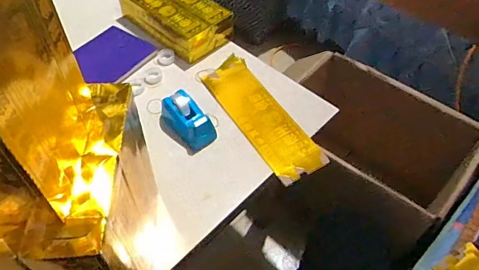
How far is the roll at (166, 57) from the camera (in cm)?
85.5
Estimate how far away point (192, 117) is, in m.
0.68
